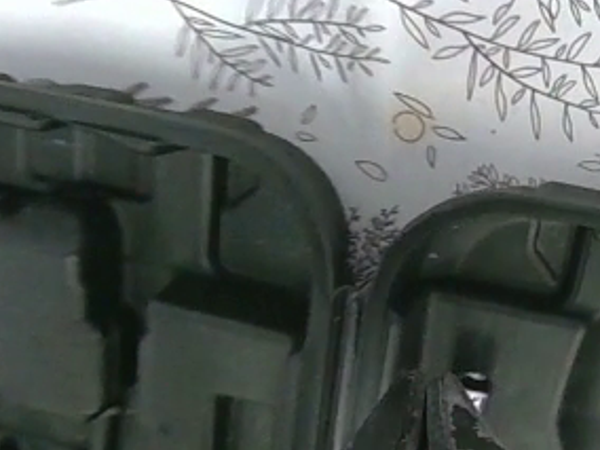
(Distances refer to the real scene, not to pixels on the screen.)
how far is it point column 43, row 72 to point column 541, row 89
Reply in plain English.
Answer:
The distance separating point column 43, row 72 and point column 541, row 89 is roughly 12.6 centimeters.
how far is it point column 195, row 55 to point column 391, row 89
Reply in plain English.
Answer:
The distance separating point column 195, row 55 and point column 391, row 89 is roughly 4.9 centimeters.
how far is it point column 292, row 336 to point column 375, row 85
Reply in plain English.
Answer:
The distance separating point column 292, row 336 and point column 375, row 85 is roughly 6.1 centimeters.
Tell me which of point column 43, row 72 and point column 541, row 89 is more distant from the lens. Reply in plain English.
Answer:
Given point column 43, row 72 and point column 541, row 89, the farther one from the lens is point column 43, row 72.
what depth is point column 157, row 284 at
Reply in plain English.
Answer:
The distance from the camera to point column 157, row 284 comes out to 21.8 centimeters.
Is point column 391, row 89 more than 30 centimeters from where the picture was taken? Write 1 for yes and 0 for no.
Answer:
0
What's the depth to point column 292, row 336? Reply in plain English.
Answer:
From the look of it, point column 292, row 336 is 19.2 centimeters from the camera.
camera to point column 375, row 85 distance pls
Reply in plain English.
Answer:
The distance from the camera to point column 375, row 85 is 19.4 centimeters.
